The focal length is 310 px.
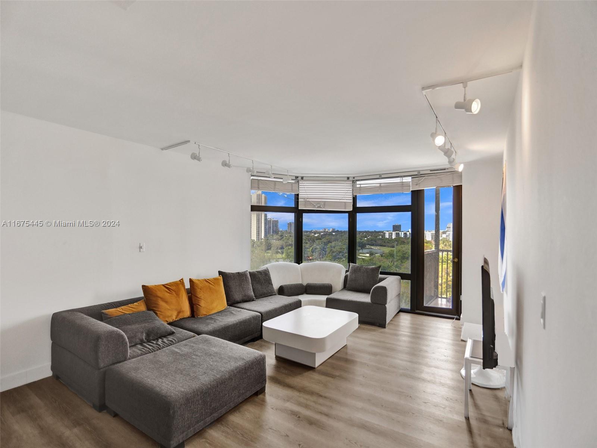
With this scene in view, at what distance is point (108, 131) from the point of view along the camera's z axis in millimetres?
3381

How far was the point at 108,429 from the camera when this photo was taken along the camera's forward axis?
2.31 metres

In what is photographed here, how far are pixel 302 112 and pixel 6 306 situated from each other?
126 inches

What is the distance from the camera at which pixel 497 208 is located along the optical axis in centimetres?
455

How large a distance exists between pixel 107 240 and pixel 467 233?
4941mm

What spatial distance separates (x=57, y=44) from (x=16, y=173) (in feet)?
5.61

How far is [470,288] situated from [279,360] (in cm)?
314

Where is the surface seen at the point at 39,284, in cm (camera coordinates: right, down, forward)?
(-252, 59, 302)

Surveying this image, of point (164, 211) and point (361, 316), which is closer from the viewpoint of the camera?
point (164, 211)

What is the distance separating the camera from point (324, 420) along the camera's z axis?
8.00ft

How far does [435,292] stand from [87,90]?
5611 millimetres

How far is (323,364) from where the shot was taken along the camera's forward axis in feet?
11.3

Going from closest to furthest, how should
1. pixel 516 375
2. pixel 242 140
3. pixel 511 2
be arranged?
pixel 511 2 → pixel 516 375 → pixel 242 140

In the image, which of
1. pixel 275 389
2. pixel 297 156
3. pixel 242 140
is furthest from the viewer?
pixel 297 156

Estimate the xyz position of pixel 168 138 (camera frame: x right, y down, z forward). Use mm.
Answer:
(-1515, -995, 3615)

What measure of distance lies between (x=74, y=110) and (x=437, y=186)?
5038 millimetres

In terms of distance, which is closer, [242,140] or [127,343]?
[127,343]

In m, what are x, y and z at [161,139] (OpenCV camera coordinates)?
(-1.62, -0.99, 3.67)

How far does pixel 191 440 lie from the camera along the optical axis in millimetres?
2209

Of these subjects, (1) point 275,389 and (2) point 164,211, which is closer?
(1) point 275,389

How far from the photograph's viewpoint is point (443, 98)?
2467 mm

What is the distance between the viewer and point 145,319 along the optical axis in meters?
3.19

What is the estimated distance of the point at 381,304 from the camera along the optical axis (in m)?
4.80
